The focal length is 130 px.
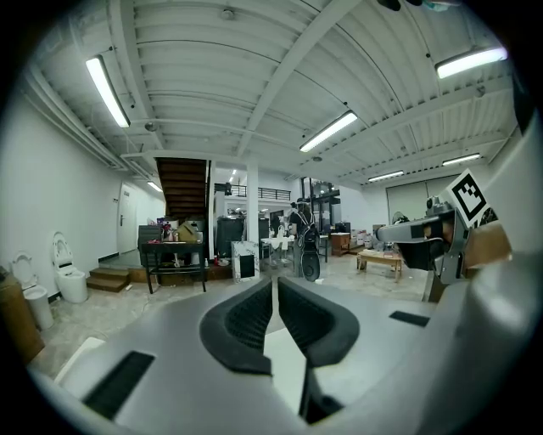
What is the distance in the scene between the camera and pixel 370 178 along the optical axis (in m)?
3.614

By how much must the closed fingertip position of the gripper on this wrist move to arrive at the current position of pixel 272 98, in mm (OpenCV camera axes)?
(-3, -1567, 1168)

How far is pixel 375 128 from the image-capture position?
5.552ft

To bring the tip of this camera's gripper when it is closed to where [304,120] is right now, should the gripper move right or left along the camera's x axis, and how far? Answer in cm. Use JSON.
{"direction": "right", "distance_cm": 52.9}

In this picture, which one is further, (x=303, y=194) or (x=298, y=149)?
(x=303, y=194)

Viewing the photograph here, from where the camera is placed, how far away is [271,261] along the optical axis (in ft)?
10.115

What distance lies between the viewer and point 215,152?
2.550 meters

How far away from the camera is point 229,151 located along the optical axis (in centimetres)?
272.0

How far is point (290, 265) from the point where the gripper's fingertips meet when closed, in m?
3.396

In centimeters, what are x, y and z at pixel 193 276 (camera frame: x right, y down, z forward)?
(-159.4, 119.9, 218.9)

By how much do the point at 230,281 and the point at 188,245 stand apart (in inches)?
44.16

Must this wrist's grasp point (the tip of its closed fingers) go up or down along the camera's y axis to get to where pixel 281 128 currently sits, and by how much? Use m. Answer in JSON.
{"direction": "up", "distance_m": 1.662}

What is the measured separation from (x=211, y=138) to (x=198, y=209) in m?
2.514

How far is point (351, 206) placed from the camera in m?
5.633

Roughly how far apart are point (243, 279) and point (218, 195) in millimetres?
2700

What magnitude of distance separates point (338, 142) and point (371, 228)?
4413 mm

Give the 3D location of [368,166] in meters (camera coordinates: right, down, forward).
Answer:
(3.032, -1.605, 3.312)

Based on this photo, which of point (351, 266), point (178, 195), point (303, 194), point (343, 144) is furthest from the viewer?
point (303, 194)

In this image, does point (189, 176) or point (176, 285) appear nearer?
point (176, 285)

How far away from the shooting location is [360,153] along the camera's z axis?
105.91 inches

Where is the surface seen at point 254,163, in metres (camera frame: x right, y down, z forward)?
(-0.419, -1.283, 2.917)

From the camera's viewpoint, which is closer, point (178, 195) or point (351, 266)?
point (351, 266)

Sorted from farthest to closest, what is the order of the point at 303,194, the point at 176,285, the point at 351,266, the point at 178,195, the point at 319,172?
the point at 303,194 → the point at 319,172 → the point at 178,195 → the point at 351,266 → the point at 176,285

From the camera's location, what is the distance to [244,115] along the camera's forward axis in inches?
66.44

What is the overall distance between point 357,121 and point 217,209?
4.074m

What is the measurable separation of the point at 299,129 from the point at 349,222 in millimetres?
5181

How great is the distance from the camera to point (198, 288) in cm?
193.7
